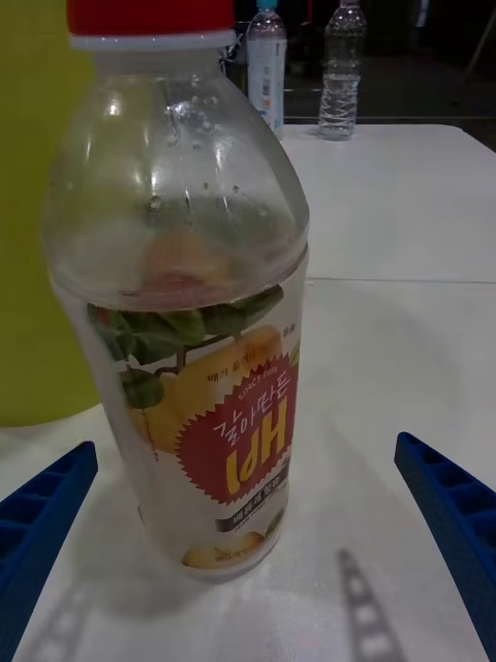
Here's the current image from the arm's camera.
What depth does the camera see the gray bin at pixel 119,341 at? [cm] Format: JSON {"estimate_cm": null}
How much farther away does the surface at 447,241 sit than the surface at 128,413? [cm] Format: JSON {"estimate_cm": 29.6}
Who's farther from the camera here, the surface at 166,434 or the surface at 34,210? Format: JSON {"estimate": "surface at 34,210"}
closer one? the surface at 190,440 / the plastic bottle at pixel 186,321
Format: JSON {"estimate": "plastic bottle at pixel 186,321"}
